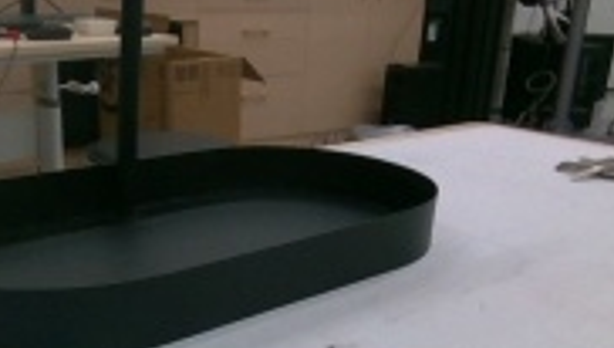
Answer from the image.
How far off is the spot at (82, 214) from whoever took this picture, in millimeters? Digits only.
402
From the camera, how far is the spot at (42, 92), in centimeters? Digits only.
198.4
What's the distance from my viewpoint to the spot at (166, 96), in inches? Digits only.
89.7
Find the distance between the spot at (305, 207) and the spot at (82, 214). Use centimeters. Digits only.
14.0
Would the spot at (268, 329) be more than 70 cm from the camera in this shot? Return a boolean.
False
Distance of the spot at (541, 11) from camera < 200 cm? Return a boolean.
False
